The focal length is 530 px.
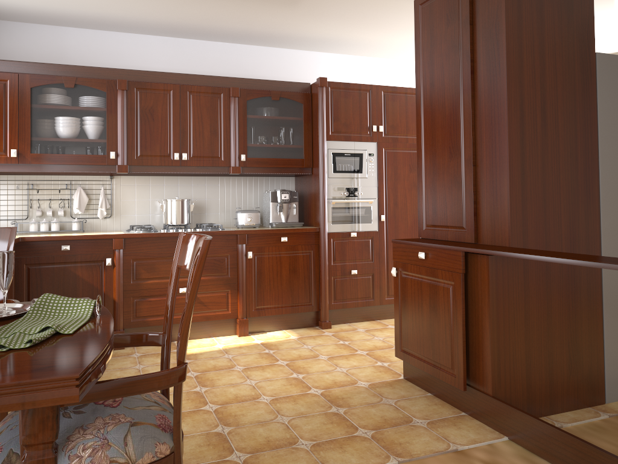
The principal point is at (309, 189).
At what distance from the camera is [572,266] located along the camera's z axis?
2580mm

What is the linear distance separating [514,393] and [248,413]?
125 centimetres

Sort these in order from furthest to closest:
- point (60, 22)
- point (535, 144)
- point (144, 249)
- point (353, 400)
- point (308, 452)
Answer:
point (60, 22) > point (144, 249) > point (353, 400) > point (535, 144) > point (308, 452)

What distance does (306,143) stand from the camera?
4.48m

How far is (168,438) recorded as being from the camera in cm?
108

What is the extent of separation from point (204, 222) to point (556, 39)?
122 inches

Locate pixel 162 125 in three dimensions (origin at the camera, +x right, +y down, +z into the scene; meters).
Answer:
(-1.11, -0.48, 4.06)

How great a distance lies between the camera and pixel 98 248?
12.3ft

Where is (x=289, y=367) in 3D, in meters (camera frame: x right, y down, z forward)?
(-0.12, 1.10, 3.30)

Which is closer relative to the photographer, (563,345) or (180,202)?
(563,345)

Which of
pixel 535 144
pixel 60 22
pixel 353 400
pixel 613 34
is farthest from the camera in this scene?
pixel 613 34

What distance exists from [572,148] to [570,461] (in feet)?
4.59

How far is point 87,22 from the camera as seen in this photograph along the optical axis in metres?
4.15

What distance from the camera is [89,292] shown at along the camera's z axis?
12.2 feet

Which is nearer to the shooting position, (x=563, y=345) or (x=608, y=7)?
(x=563, y=345)

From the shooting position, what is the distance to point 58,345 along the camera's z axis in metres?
0.97

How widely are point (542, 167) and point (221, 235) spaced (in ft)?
7.87

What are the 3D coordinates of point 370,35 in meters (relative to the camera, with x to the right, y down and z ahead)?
(0.53, -1.32, 4.58)

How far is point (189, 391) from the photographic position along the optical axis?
9.47ft

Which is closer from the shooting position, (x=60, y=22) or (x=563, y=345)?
(x=563, y=345)

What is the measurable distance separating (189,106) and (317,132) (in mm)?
1045

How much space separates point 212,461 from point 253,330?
2.08m

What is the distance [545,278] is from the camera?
2.52 meters
